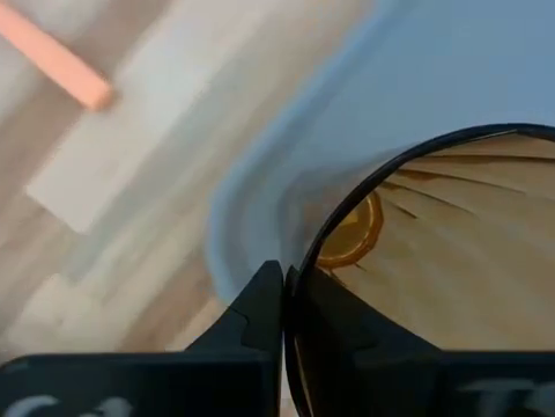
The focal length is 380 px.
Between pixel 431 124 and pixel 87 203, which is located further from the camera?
pixel 431 124

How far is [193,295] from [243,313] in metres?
0.180

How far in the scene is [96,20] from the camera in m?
0.210

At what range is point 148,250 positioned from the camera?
9.20 inches

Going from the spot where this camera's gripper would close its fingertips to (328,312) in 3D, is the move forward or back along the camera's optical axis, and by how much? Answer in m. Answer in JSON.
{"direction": "back", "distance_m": 0.036}

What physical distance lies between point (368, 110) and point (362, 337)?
20.0cm

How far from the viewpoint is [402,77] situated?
241mm

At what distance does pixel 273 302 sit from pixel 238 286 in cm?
16.5

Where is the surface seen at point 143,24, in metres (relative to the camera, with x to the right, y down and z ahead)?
(-0.078, -0.107, 0.215)

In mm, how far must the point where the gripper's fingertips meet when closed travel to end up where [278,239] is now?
134

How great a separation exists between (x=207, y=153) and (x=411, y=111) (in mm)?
132

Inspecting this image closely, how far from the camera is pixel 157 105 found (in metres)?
0.222

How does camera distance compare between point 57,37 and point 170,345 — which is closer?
point 57,37

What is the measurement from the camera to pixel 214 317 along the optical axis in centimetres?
24.6

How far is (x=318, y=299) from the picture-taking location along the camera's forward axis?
8.0cm

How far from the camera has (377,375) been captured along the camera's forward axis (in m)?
0.050

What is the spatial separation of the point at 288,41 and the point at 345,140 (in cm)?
7.0

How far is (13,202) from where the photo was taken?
0.713ft

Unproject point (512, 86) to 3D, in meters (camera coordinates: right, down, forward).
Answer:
(0.152, -0.079, 0.252)

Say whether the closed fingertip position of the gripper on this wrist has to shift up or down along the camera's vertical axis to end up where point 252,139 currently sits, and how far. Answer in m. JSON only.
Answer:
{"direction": "up", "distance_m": 0.063}

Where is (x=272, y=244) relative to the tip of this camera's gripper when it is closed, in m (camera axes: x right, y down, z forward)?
(-0.006, 0.003, 0.134)

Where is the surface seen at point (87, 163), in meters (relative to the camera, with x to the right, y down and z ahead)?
(-0.116, -0.027, 0.221)

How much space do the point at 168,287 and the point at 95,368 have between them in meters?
0.215

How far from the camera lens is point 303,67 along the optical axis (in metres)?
0.232
